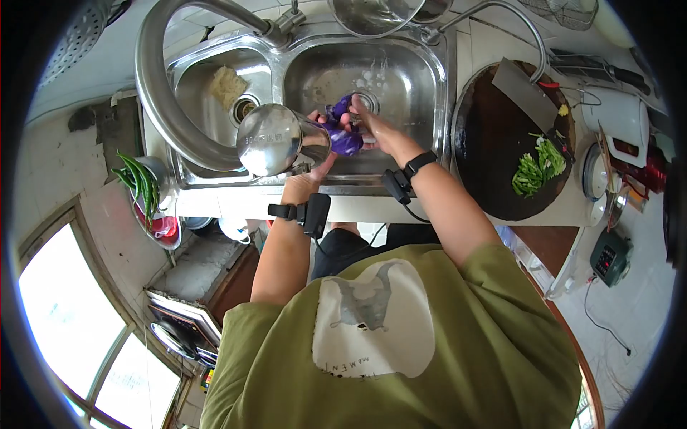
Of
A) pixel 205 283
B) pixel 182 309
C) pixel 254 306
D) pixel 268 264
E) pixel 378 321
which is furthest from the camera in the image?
pixel 205 283

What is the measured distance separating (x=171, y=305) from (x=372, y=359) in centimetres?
111.2

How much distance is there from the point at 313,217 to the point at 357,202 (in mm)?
177

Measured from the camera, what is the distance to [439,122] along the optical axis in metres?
0.417

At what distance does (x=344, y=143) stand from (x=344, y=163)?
0.282 m

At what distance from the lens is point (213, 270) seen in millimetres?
1034

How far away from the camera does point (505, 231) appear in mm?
1164

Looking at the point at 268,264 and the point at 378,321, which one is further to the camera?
the point at 268,264

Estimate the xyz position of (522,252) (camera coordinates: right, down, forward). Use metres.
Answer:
(1.438, 0.315, 1.374)

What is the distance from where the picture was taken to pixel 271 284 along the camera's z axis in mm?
317

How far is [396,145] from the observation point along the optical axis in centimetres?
39.1

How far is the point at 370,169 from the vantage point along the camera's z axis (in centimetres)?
64.3

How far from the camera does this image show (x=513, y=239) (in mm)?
1079

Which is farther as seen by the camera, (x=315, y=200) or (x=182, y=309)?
(x=182, y=309)

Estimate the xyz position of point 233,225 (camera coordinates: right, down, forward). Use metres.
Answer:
(-0.625, 0.060, 1.090)

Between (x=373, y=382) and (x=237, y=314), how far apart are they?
224mm

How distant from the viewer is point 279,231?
34.4 cm

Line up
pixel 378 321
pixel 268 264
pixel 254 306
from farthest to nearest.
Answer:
pixel 268 264 > pixel 254 306 > pixel 378 321

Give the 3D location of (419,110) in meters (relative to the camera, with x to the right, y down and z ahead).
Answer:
(0.186, -0.269, 0.503)

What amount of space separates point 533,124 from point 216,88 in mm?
835

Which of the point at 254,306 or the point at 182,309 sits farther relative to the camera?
the point at 182,309

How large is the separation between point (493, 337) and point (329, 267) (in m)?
0.436

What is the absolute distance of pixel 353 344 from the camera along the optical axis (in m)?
0.192
